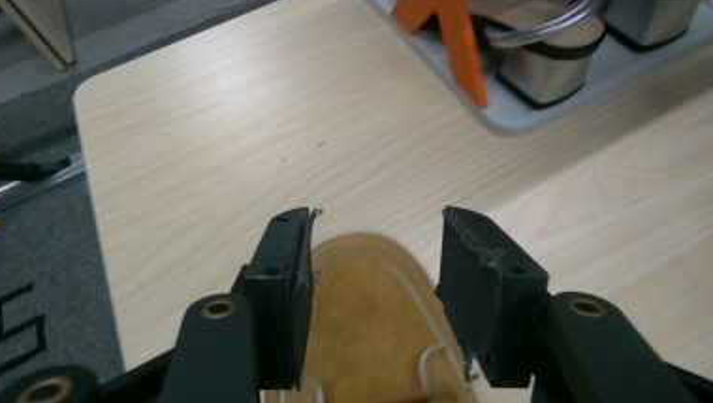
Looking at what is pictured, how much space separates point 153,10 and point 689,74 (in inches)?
68.48

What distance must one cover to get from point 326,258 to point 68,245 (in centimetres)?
112.7

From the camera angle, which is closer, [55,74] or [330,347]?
[330,347]

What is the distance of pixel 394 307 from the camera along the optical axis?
19.5 centimetres

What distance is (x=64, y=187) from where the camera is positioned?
3.783 feet

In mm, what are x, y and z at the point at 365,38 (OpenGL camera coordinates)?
(9, 157, -398)

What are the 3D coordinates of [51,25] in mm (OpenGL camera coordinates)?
(-1074, 620, -1407)

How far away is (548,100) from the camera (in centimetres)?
31.2

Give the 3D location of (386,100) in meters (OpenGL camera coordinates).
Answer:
(0.026, 0.086, -0.354)

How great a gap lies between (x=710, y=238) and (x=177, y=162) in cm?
39.1

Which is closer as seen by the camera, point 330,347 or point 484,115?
point 330,347

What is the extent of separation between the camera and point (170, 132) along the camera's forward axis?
36.0 centimetres

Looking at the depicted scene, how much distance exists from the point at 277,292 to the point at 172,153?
317 mm

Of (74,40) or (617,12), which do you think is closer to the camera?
(617,12)

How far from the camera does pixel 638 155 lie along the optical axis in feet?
1.00

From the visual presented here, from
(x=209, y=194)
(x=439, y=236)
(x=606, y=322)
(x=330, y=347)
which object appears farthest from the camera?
(x=209, y=194)

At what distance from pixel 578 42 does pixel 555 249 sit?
0.458 feet

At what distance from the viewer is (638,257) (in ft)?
0.87

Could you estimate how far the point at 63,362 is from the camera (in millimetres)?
898

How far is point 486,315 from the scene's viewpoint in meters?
0.08

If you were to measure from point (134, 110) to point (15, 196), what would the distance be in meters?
1.08

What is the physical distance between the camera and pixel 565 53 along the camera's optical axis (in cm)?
28.0

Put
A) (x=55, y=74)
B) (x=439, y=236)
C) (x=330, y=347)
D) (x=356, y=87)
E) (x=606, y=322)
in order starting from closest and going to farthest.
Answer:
(x=606, y=322) → (x=330, y=347) → (x=439, y=236) → (x=356, y=87) → (x=55, y=74)
